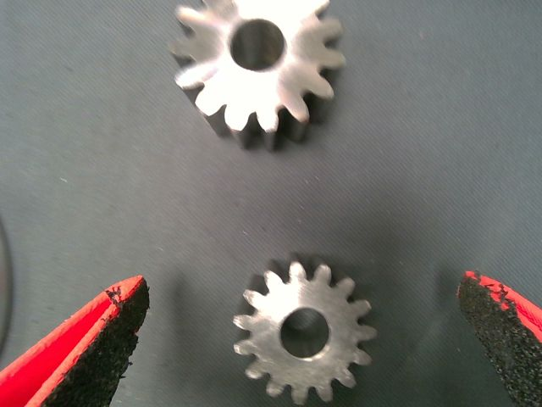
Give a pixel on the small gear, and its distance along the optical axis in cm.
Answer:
(302,332), 10.9 cm

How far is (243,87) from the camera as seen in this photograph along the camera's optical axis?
85mm

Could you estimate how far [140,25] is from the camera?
113mm

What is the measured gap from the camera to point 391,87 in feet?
0.371

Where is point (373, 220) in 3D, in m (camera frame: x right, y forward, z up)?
(0.034, 0.113, -0.007)

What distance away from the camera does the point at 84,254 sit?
0.370ft

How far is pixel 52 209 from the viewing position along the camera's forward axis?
11.3cm

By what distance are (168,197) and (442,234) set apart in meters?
0.096

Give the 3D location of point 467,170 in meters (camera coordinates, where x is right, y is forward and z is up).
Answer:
(0.067, 0.113, 0.010)

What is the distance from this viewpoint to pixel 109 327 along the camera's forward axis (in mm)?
75

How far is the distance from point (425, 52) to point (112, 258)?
0.430 ft

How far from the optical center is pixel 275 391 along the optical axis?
3.60 inches

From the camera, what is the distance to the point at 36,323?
0.371ft

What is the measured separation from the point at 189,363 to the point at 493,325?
0.094 metres

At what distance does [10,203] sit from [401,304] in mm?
142
